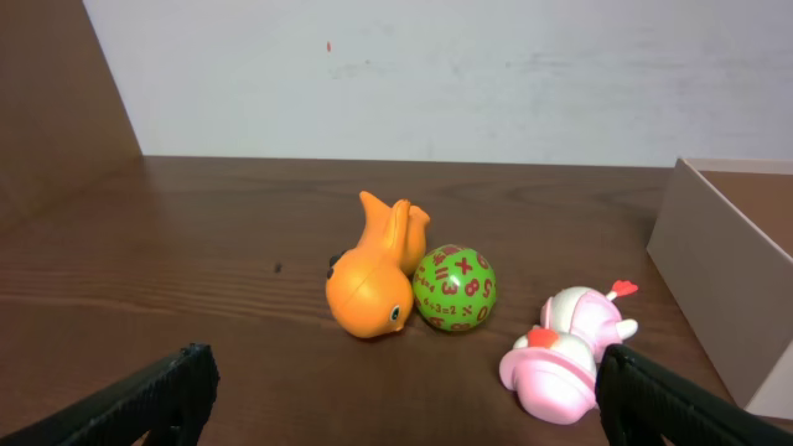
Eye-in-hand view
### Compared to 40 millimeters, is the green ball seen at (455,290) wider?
Yes.

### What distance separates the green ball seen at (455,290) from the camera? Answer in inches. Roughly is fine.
12

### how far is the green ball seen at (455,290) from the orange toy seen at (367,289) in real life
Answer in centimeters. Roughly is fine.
6

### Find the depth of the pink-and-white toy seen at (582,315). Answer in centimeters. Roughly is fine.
27

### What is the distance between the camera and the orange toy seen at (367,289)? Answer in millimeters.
294

